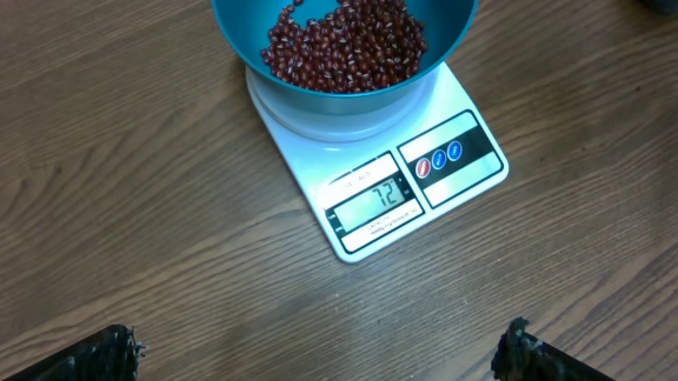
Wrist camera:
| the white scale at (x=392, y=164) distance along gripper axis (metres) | 0.210 |
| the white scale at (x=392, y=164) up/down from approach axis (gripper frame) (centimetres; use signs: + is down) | 2.4 |
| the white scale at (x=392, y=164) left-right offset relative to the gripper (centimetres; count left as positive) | -5.4 |
